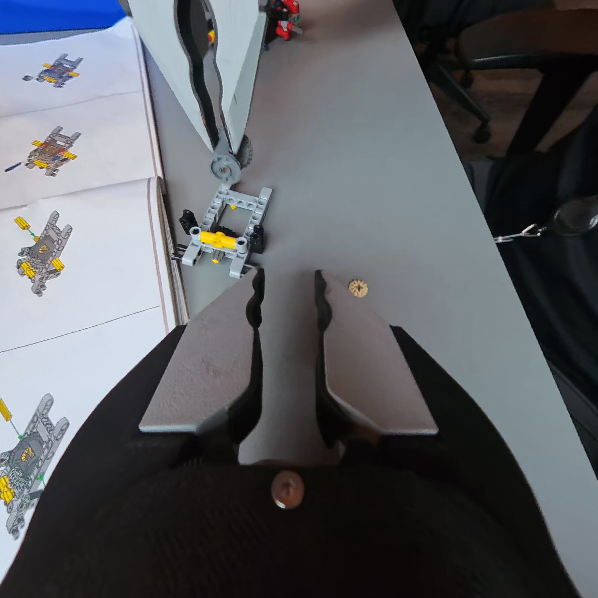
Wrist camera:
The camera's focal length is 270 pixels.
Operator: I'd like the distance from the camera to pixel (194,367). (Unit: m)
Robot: 0.078 m
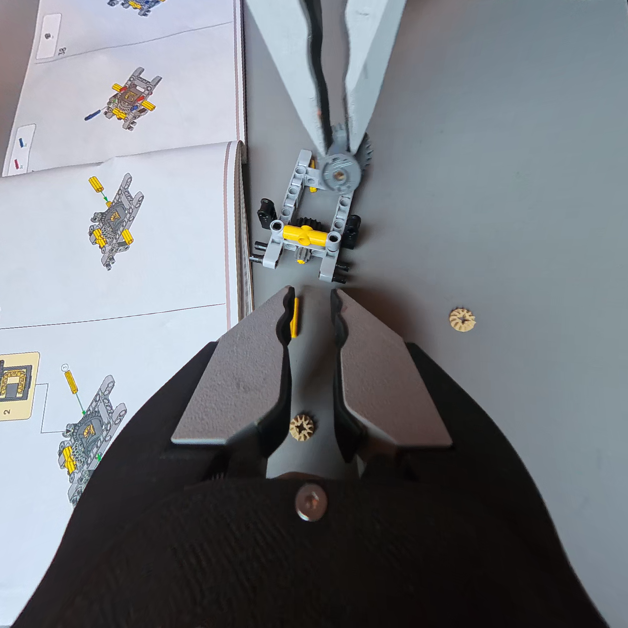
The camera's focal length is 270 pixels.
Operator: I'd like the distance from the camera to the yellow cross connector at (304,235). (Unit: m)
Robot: 0.146 m
